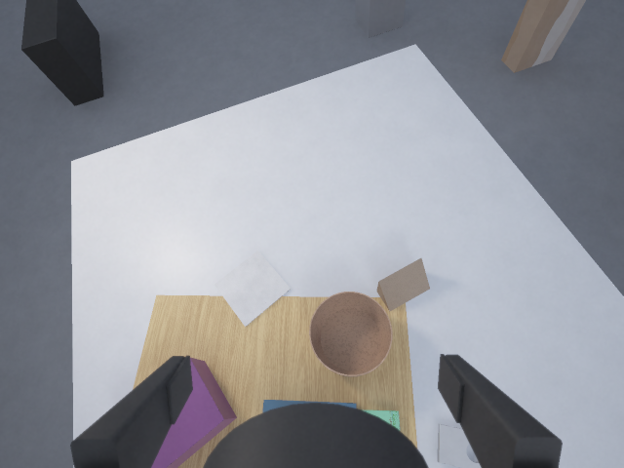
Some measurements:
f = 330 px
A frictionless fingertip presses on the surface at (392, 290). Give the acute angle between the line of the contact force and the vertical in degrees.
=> 53
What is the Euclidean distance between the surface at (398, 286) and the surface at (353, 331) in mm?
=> 95
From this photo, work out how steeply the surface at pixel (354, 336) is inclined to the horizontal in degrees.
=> 0
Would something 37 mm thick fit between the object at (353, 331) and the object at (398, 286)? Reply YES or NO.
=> NO
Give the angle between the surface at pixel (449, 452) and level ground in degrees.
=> 0
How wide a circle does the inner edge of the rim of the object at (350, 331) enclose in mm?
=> 106
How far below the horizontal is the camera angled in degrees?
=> 63
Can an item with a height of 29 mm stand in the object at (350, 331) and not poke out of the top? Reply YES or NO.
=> YES
